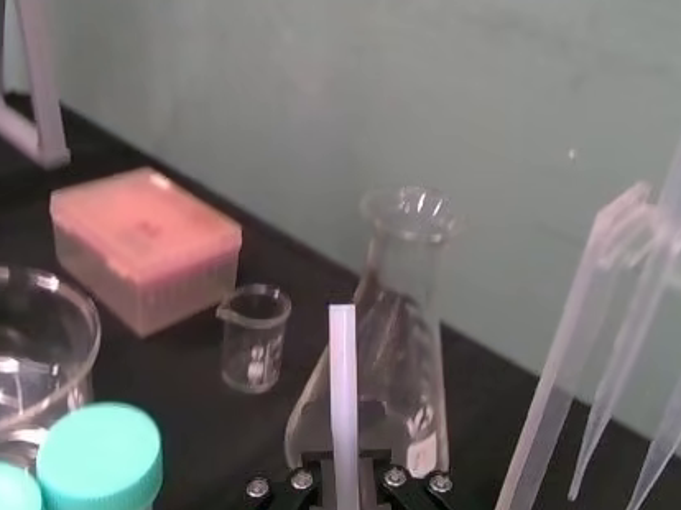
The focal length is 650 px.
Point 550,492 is 0.0 centimetres above the table.
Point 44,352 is 9.1 centimetres above the table.
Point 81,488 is 13.0 centimetres above the table.
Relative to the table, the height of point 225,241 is 5.3 centimetres.
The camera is 28.0 centimetres above the table.
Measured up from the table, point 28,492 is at 12.9 centimetres.
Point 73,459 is 13.0 centimetres above the table.
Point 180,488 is 0.0 centimetres above the table.
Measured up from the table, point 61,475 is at 13.0 centimetres.
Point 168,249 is 5.7 centimetres above the table.
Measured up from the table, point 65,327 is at 10.9 centimetres.
